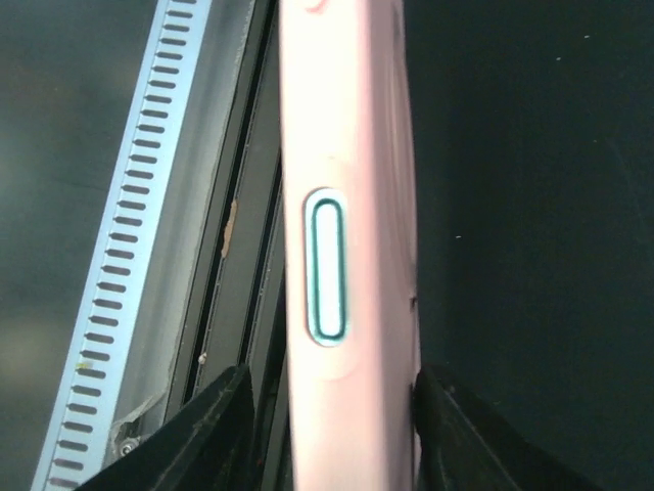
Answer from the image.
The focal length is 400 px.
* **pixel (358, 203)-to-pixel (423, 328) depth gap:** 18 centimetres
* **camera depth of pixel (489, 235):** 26 centimetres
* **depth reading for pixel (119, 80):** 28 centimetres
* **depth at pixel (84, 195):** 27 centimetres
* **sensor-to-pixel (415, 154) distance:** 27 centimetres
